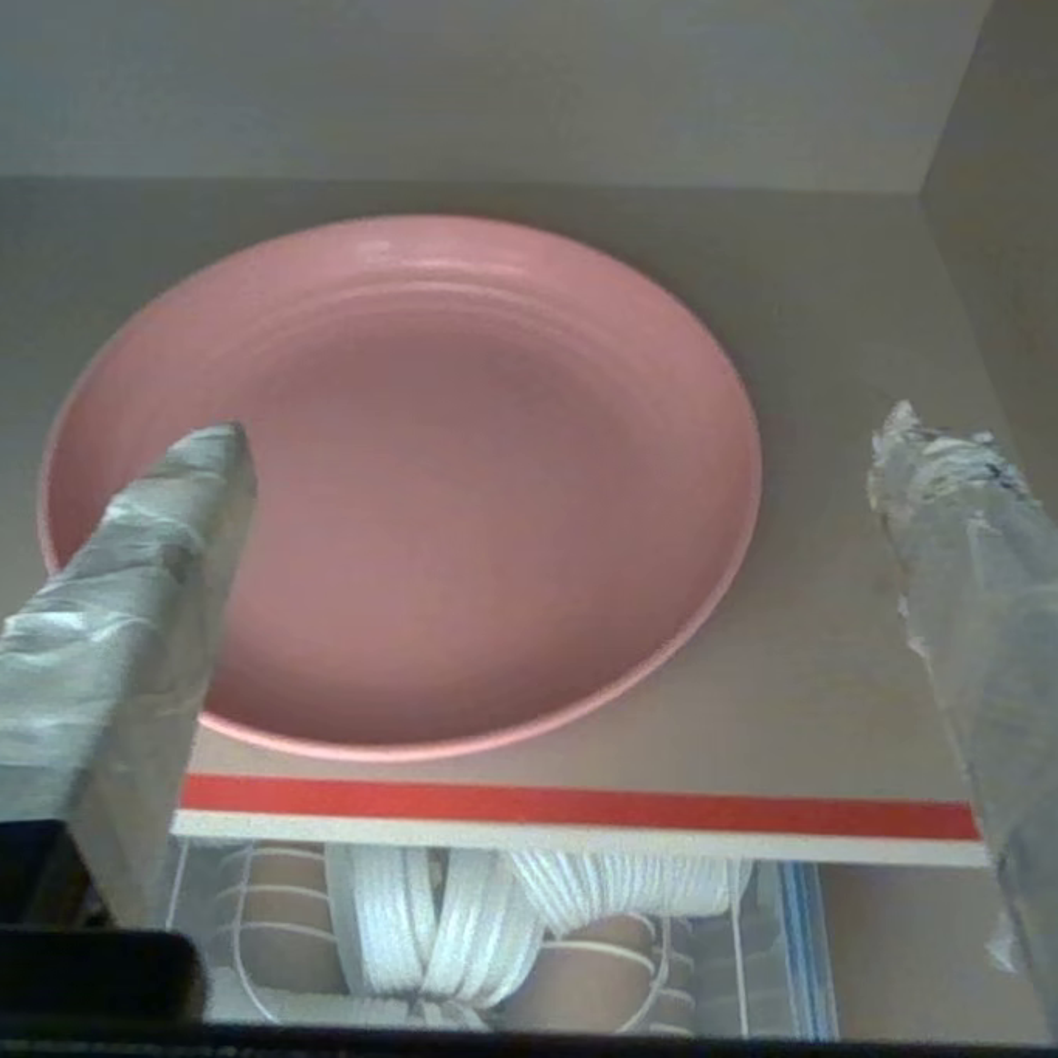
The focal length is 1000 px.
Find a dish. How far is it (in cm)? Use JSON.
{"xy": [409, 468], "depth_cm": 31.7}
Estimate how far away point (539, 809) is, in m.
0.249
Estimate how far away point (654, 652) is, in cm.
24.4
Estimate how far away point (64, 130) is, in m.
0.393
